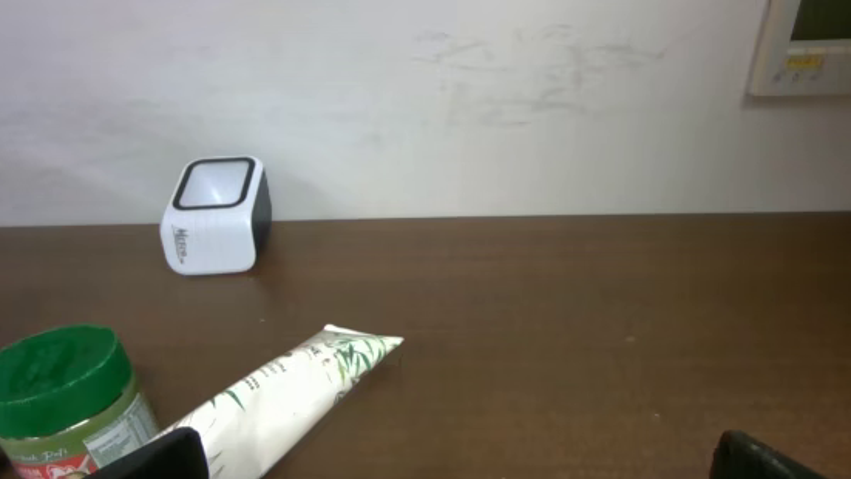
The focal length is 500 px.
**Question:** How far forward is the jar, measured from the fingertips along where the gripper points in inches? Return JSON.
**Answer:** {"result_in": 4.8}

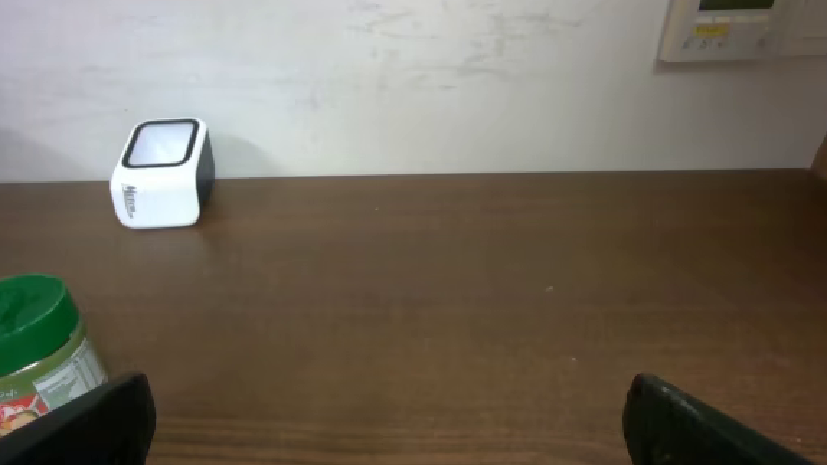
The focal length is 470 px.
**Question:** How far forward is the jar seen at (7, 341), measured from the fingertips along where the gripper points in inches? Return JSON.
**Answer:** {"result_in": 4.8}

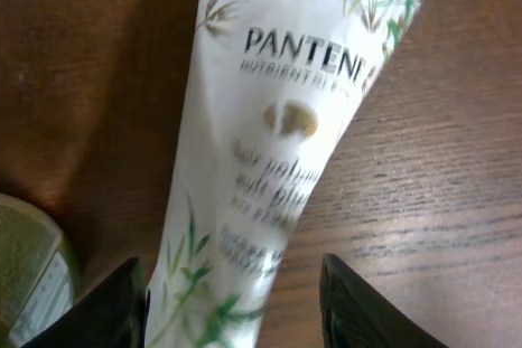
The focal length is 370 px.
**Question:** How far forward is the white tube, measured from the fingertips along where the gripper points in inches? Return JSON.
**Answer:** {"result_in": 0.7}

